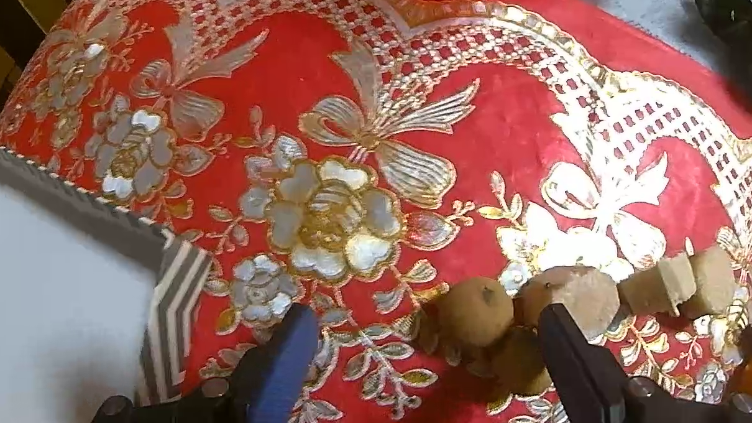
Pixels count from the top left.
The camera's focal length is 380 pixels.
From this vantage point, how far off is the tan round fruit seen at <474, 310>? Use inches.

Approximately 4.7 inches.

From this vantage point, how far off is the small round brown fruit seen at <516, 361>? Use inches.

Approximately 4.7 inches.

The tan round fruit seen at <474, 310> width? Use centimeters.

Just about 2.4 centimeters.

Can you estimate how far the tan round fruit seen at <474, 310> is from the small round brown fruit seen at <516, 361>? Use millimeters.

Around 24 millimeters, point to point.

